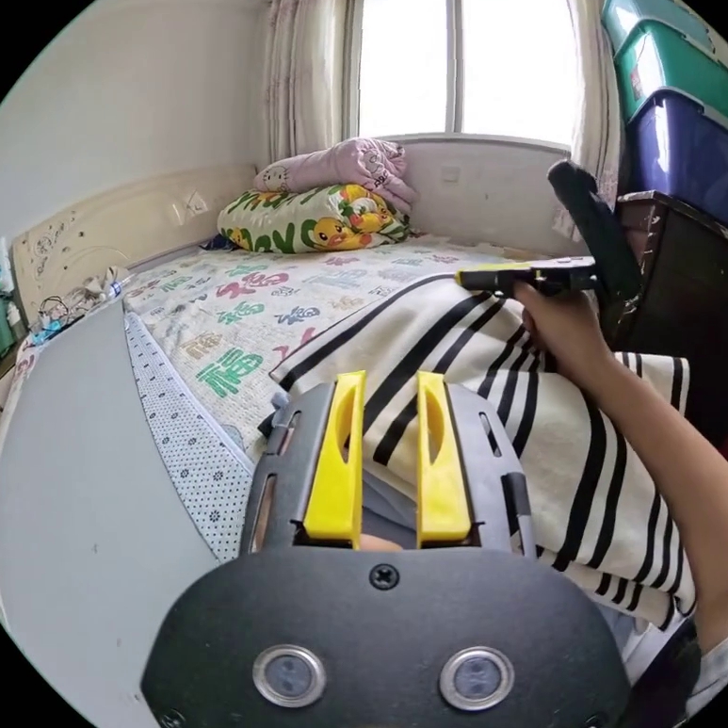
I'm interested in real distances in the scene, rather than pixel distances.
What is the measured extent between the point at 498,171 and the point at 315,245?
1121 mm

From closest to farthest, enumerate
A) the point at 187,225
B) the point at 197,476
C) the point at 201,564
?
the point at 201,564, the point at 197,476, the point at 187,225

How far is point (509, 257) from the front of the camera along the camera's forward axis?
43.72 inches

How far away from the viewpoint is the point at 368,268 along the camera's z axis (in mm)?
899

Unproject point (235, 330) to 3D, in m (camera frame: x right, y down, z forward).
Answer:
(-0.293, -0.077, 0.565)

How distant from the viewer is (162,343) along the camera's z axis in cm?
54.0

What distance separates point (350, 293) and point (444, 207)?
47.34 inches

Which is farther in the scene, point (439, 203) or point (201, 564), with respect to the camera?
point (439, 203)

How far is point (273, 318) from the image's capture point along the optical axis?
0.60m

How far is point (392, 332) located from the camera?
25.9 centimetres

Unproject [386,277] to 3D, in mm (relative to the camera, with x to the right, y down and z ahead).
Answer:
(69, -274, 808)

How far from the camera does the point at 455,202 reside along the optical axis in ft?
4.55

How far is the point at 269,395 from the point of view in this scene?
1.266ft

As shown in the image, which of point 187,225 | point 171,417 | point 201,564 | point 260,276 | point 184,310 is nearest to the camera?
point 201,564

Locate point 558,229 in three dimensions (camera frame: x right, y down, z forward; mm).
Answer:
(969, -697, 1003)

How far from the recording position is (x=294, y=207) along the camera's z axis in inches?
47.23

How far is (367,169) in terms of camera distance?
114.5cm

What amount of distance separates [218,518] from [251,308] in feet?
1.80

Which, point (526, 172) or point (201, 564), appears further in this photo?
point (526, 172)

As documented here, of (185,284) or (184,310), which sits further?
(185,284)

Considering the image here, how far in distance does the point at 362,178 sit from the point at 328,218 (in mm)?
322

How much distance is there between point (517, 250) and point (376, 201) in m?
0.82

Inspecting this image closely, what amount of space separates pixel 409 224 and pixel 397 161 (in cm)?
41.3
